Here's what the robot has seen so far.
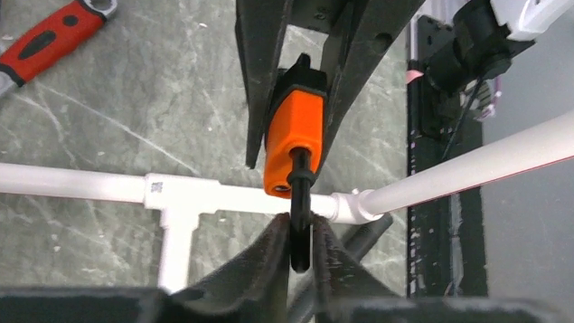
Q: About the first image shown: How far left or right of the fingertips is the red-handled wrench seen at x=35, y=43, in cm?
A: left by 26.0
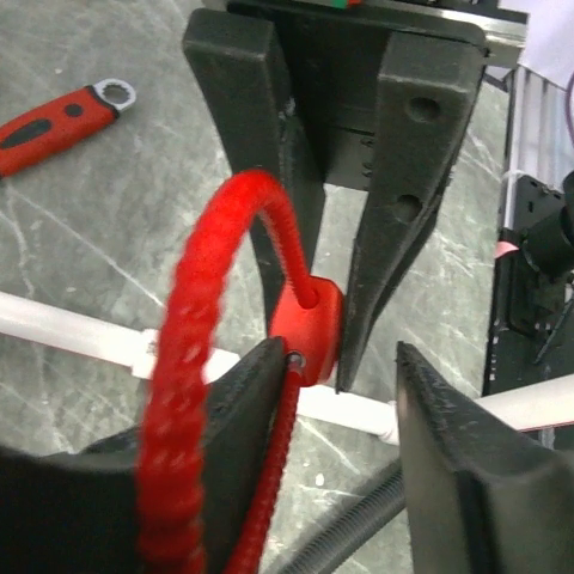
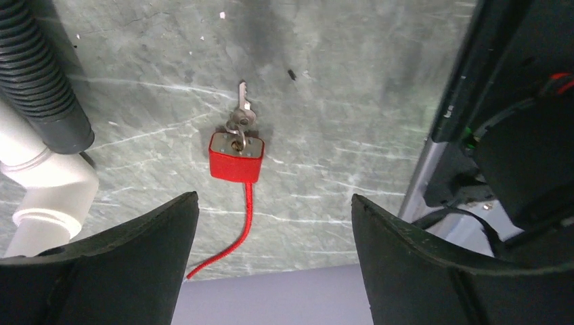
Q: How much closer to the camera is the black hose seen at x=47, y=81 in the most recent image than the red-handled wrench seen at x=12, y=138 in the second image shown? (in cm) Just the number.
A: 23.5
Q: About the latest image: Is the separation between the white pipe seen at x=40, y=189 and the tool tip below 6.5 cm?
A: Nope
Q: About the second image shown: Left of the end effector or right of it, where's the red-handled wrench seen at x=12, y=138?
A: left
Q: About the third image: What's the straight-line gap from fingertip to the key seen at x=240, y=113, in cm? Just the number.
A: 6.0
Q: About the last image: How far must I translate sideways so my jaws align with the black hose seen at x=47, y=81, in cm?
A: left by 10.3
